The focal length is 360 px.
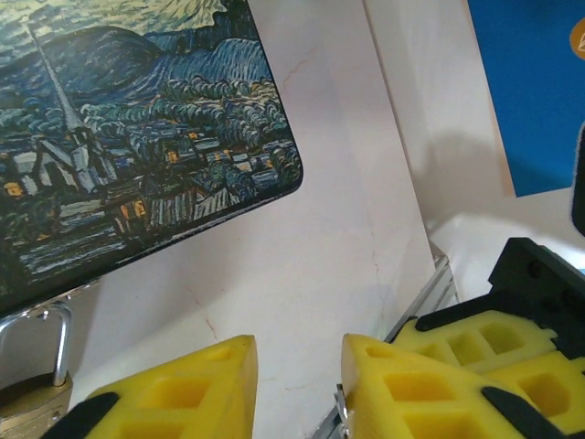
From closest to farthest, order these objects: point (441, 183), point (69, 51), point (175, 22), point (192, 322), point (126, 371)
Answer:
point (69, 51) → point (175, 22) → point (126, 371) → point (192, 322) → point (441, 183)

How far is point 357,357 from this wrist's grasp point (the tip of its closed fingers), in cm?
2.2

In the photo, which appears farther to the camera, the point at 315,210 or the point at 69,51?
the point at 315,210

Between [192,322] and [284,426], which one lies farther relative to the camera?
[284,426]

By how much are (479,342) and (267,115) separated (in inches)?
4.97

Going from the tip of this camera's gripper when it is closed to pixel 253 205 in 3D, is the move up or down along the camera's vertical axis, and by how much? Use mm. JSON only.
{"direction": "up", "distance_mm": 41}

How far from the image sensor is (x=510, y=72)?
1.718 ft

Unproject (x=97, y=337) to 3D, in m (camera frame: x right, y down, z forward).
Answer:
(-0.095, 0.057, 0.173)

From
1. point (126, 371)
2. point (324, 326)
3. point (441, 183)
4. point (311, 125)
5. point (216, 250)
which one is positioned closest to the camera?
point (126, 371)

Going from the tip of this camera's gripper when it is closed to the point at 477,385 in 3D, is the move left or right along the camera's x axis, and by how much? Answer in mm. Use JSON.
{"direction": "right", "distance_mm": 32}

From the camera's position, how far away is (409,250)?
1.649ft

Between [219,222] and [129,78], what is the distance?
5.8 centimetres

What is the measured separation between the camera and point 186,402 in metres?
0.071

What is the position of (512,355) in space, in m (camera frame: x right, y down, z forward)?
(0.066, 0.041, 0.108)

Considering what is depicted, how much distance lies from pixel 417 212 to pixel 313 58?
0.943 feet

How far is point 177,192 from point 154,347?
11.2 centimetres

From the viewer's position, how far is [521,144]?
537 millimetres

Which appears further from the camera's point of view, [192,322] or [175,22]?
[192,322]

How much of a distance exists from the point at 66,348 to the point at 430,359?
0.155 meters

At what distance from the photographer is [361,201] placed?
1.362ft

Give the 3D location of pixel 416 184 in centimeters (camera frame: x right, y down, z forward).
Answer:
(22.0, -6.2, 64.0)

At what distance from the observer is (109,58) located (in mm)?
112

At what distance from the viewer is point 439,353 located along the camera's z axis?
4.50 inches

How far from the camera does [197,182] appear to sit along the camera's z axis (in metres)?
0.131

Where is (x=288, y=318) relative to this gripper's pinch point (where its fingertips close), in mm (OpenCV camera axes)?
(-5, 43, 188)

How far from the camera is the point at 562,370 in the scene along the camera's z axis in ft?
0.328

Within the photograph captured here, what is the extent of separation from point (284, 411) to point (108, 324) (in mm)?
148
